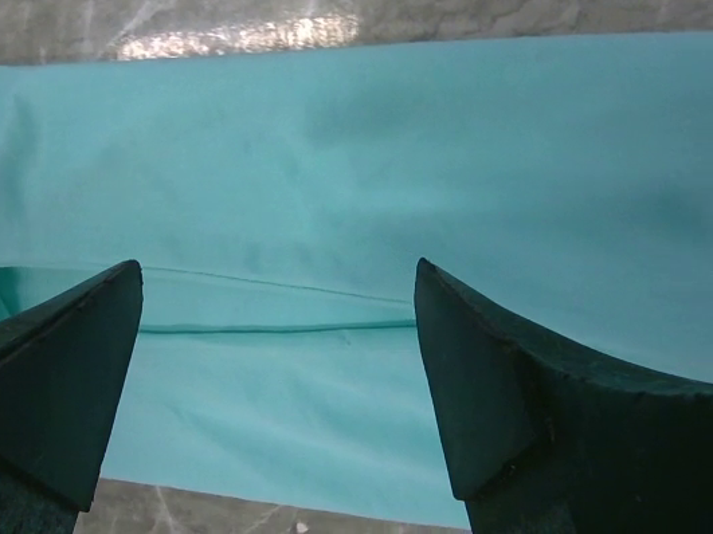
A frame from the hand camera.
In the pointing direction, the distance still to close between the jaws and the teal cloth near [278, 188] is 81 mm.
